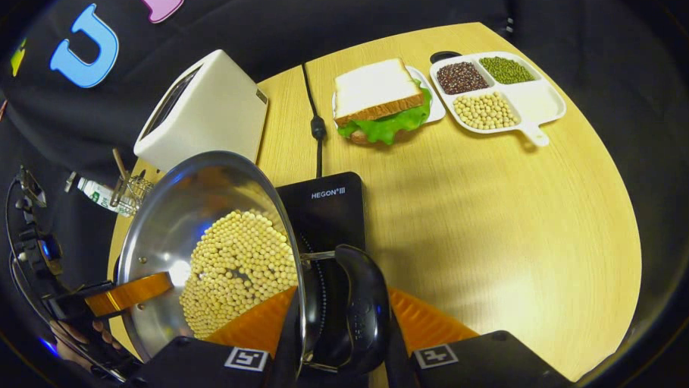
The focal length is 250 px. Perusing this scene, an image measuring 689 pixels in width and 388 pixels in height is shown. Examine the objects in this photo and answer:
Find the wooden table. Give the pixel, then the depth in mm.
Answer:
(496, 230), 182 mm

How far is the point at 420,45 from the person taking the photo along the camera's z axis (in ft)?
1.115

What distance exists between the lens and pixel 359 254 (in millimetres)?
121

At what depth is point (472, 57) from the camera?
0.253 meters

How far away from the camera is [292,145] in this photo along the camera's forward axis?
1.119 feet

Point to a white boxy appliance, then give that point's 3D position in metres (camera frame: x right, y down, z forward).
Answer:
[204,108], at (-0.178, -0.120, 0.254)

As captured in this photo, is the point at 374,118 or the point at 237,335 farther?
the point at 374,118

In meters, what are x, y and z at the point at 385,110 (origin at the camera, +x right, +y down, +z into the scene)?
(0.042, -0.096, 0.232)

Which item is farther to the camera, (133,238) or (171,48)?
(171,48)

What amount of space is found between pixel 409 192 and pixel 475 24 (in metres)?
0.441

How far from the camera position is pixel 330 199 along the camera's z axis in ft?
0.690

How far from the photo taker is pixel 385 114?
23.6 cm

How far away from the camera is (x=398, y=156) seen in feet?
0.837

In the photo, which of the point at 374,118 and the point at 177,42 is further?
the point at 177,42

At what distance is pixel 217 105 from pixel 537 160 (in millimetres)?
393

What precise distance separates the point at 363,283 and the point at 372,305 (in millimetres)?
14

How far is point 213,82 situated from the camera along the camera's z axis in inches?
10.70

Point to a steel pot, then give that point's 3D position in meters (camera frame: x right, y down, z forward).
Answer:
[170, 222], at (-0.212, 0.043, 0.240)

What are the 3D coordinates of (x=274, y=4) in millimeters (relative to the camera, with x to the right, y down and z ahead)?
(-155, -482, 371)

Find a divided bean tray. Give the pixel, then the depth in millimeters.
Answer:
(496, 93), 218 millimeters

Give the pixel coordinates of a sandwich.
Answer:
(382,101)

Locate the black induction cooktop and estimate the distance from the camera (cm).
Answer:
(330, 207), 20.7 cm

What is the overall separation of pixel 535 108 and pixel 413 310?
258 mm
